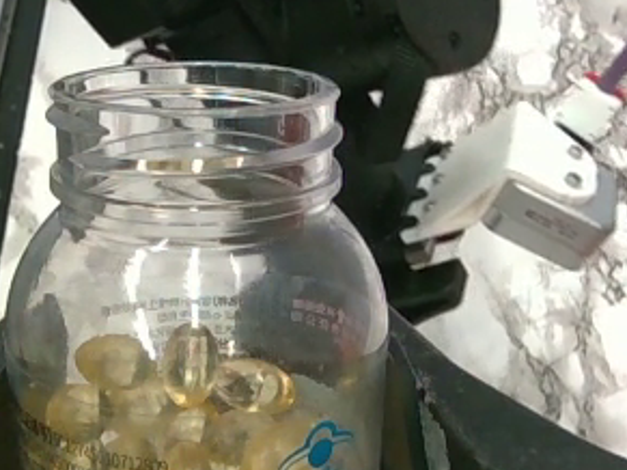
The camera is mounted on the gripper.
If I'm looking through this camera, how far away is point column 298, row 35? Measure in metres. 0.271 m
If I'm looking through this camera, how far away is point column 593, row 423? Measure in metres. 0.431 m
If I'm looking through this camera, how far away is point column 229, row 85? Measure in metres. 0.103 m
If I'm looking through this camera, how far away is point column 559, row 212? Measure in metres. 0.301 m
